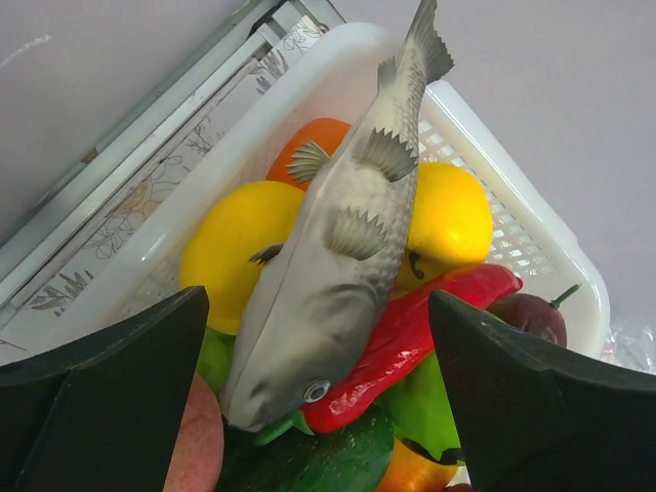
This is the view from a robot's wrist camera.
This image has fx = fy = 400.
distance from camera to the spot at (x=322, y=244)?
[1] 0.06 m
[2] 0.13 m
[3] 0.29 m
[4] 0.03 m
Answer: 2
How far from the camera would you say the metal rail seen at (x=155, y=113) is?
[1] 0.15 m
[2] 0.28 m
[3] 0.52 m
Answer: 2
Measured from the camera, is the grey fish seen at (x=339, y=256) farther than the red chilli seen at (x=406, y=326)?
[1] No
[2] Yes
Answer: 1
Measure the straight-line distance from the grey fish seen at (x=339, y=256) to the metal rail seen at (x=155, y=113).
[1] 0.34 m
[2] 0.21 m
[3] 0.08 m
[4] 0.13 m
Answer: 2
The spot at (x=201, y=41) closer than the spot at (x=545, y=358)?
[1] No
[2] Yes
Answer: 1
what depth is the spot at (x=401, y=465) at
[1] 0.24 m
[2] 0.15 m
Answer: 1
For this image, is the camera closer to the spot at (x=609, y=465) or not, when compared with the spot at (x=150, y=367)?
[1] Yes
[2] No
Answer: 1
Range to the spot at (x=200, y=268)?
[1] 0.26 m
[2] 0.17 m
Answer: 2
